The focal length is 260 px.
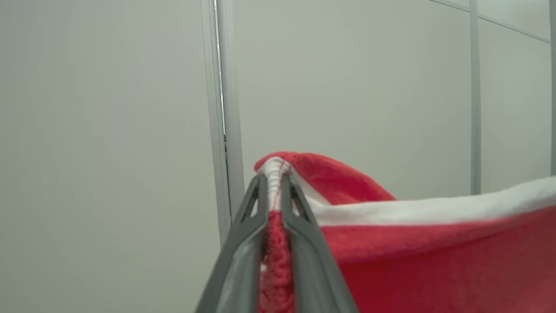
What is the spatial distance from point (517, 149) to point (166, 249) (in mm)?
1528

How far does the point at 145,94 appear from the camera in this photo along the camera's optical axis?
0.553 metres

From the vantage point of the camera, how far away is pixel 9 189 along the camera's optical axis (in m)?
0.450

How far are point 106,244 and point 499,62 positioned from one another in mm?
1534

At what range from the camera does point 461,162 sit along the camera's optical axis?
1.043m

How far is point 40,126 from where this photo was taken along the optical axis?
1.547 ft

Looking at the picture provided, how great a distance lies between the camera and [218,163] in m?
0.628

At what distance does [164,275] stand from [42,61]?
0.487 m

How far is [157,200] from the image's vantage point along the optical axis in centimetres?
56.5

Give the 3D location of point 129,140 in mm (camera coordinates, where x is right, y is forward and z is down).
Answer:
(-306, 540, -32)

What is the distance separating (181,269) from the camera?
1.931 ft

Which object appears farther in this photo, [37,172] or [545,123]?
[545,123]

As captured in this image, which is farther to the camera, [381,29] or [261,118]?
[381,29]

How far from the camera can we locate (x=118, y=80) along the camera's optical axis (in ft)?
1.739

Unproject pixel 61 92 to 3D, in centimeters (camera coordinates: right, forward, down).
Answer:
(-40.8, 48.6, -12.0)

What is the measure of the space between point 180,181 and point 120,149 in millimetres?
136

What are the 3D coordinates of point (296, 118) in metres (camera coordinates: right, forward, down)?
(0.050, 0.713, -0.103)

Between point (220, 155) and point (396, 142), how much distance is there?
0.599 meters

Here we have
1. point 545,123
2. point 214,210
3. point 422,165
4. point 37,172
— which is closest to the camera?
point 37,172

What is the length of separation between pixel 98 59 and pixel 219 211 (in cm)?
40.4

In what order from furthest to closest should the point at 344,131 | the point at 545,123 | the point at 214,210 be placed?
the point at 545,123
the point at 344,131
the point at 214,210

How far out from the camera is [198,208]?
0.605m

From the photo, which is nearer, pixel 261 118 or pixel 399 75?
pixel 261 118
